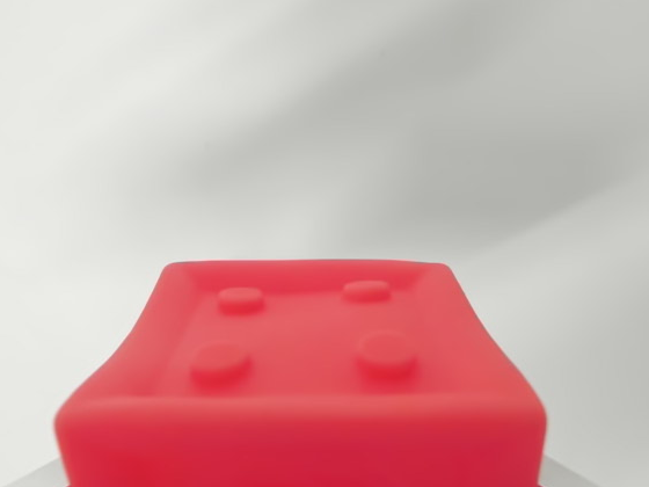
The camera sees the spot at pixel (625, 154) at a depth of 8.5 inches.
The distance between the lens and the spot at pixel (66, 331) is 9.3 inches.
distance from the spot at pixel (92, 455) to the spot at pixel (436, 348) is roughly 1.7 inches
The spot at pixel (305, 186) has a depth from the camera of 8.7 inches.
